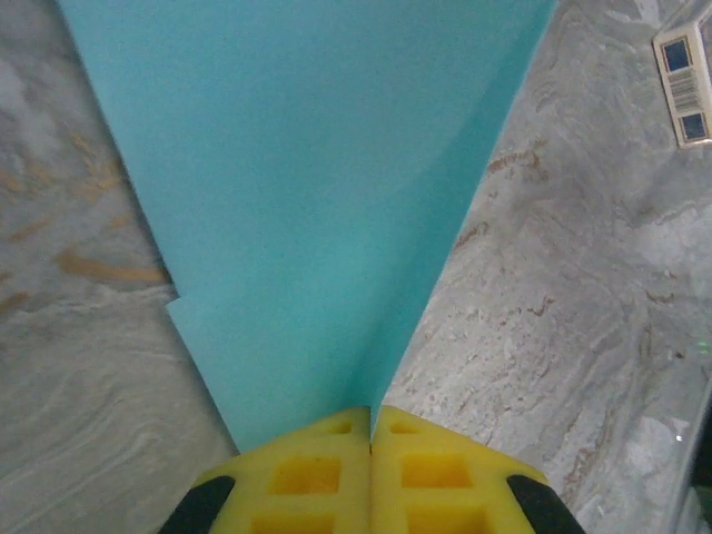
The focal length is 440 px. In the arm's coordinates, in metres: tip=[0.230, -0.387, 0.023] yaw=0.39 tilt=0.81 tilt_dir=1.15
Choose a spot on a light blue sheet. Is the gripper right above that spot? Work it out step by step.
Light blue sheet: at (305, 141)
Spot straight below the gripper: (348, 424)
Error right in the image ≈ -0.014 m
Error up in the image ≈ 0.062 m
Image right, in the arm's axes = (cos(yaw), sin(yaw)) = (cos(0.39), sin(0.39)) = (0.925, 0.380)
Image up, in the arm's axes = (-sin(yaw), cos(yaw)) = (-0.380, 0.925)
Move = error right · image right + error up · image up = -0.014 · (0.925, 0.380) + 0.062 · (-0.380, 0.925) = (-0.037, 0.052) m
Goal = tip + move = (0.230, -0.387) + (-0.037, 0.052) = (0.193, -0.335) m
Distance to move = √((-0.037)² + 0.052²) = 0.064 m
Lined up (within 0.02 m)? 0.064 ≥ 0.02, so no
